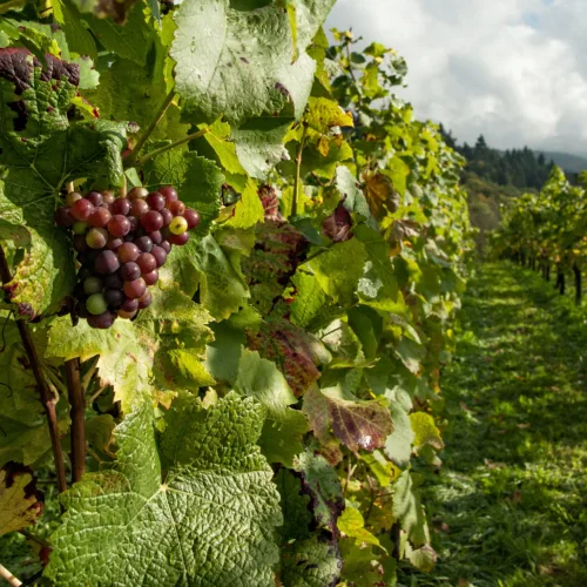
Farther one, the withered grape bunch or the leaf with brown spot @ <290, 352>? The leaf with brown spot.
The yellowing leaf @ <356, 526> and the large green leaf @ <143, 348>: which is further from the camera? The yellowing leaf.
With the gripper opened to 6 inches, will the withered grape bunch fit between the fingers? Yes.
